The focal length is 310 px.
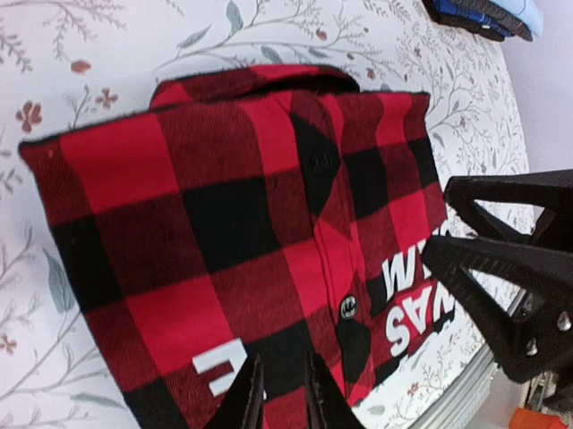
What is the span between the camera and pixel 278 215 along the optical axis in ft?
0.477

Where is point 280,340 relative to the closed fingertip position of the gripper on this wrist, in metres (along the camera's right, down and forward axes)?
(-0.002, 0.013, 0.049)

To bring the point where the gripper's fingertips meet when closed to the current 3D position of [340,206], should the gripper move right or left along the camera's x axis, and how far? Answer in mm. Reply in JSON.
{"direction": "right", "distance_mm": 30}

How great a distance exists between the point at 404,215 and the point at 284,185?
102mm

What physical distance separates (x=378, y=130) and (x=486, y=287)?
1.052 ft

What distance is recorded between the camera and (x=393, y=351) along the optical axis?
0.200 metres

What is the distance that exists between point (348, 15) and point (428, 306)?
10.25 inches

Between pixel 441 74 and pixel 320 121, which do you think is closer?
pixel 320 121

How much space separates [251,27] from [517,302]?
0.604m

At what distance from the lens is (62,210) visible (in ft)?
0.332

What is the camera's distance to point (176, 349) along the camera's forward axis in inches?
4.72

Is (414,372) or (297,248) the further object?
(414,372)

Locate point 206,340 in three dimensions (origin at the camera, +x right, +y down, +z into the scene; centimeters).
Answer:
(-3.5, 5.9, 12.7)

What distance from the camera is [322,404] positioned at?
0.062m

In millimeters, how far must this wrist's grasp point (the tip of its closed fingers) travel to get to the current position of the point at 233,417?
38

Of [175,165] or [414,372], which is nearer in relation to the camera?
[175,165]

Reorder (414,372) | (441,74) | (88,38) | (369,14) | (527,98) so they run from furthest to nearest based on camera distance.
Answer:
(527,98) → (441,74) → (414,372) → (369,14) → (88,38)

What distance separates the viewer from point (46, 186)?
94 mm

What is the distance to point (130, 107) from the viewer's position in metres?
0.147

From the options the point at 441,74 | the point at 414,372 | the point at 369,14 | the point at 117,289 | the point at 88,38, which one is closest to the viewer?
the point at 117,289

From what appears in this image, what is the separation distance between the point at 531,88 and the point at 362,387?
64.6 cm

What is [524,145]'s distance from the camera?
468mm

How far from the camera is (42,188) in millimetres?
94

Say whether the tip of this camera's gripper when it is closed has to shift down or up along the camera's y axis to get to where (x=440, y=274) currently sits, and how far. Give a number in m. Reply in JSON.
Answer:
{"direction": "up", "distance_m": 0.026}

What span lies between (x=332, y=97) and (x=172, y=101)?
0.085 meters

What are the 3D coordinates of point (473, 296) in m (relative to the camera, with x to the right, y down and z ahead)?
(0.075, 0.034, 0.102)

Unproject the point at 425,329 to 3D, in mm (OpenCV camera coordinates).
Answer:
(120, 101, 226)
